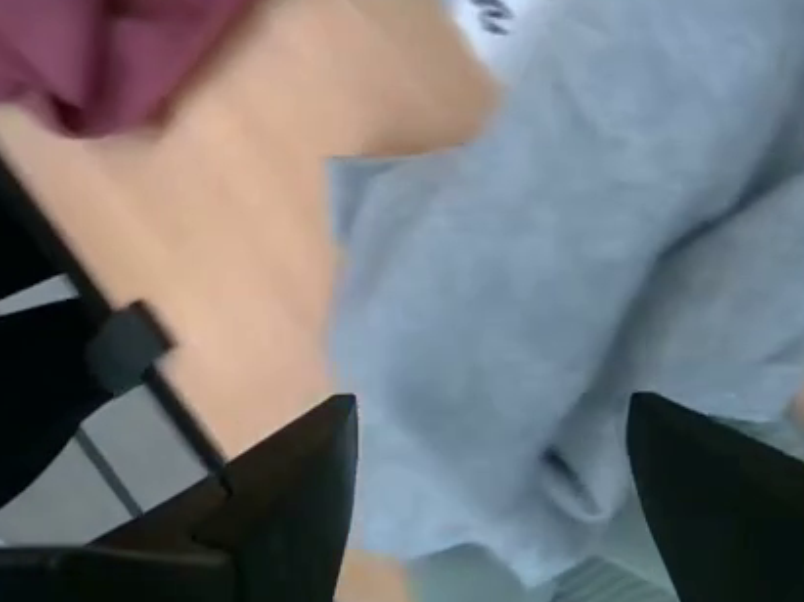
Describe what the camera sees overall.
A rumpled grey-blue cloth lies on a light wood-coloured surface, with part of a maroon fabric at the top left. Two dark gripper fingers reach in from the bottom, and there is a black bar with a dark fitting on the left. The picture is rather blurry.
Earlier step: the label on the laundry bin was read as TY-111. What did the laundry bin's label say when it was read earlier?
It said TY-111.
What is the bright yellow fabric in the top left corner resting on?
The fabric there is maroon, not yellow.
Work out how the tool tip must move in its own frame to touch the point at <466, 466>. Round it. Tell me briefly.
Go 0.00 metres left, 0.03 metres down and 0.03 metres forward.
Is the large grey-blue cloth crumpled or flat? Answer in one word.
Crumpled
